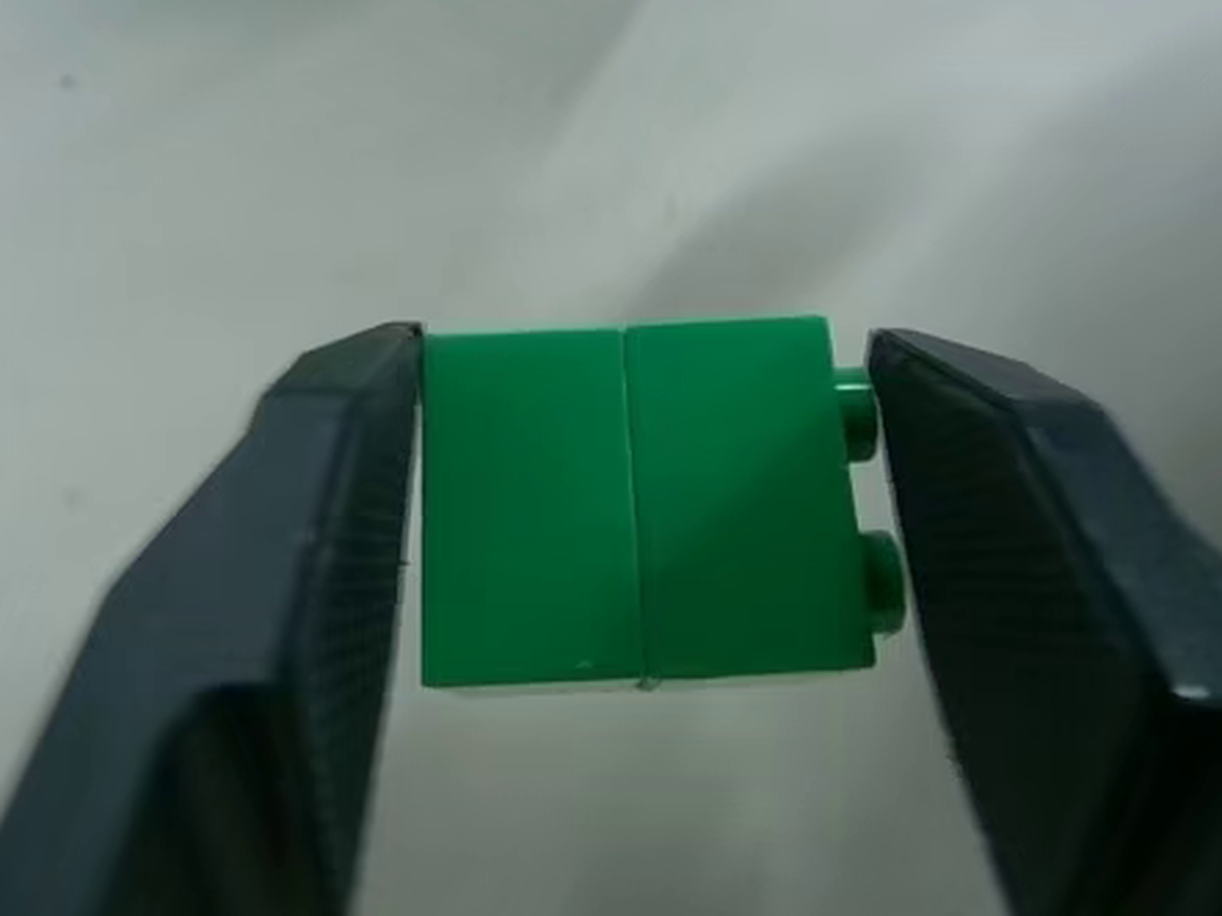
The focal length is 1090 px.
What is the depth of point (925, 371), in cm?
9.1
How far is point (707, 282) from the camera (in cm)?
18.3
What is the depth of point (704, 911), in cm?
9.7
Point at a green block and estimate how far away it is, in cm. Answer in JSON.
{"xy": [528, 514], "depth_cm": 9.6}
